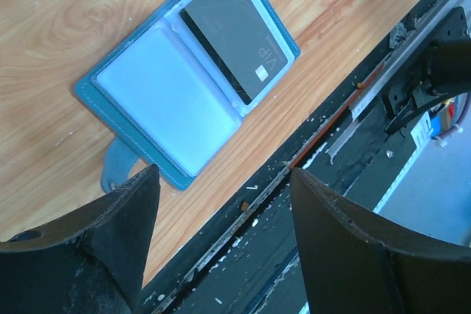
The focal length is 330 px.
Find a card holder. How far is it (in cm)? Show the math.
Position in the image: (180, 82)
Edges: (134, 31), (230, 137)
Span in the image = √((230 − 134)² + (137 − 31)²) = 143 px
True span ≈ 10.0 cm
Distance from the camera = focal length × true span ÷ span in the image = 330 × 10.0 ÷ 143 = 23.1 cm
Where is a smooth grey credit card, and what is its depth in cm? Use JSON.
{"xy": [220, 16], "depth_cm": 23.3}
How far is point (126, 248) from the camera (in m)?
0.098
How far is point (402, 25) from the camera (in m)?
0.405
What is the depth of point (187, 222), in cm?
25.1
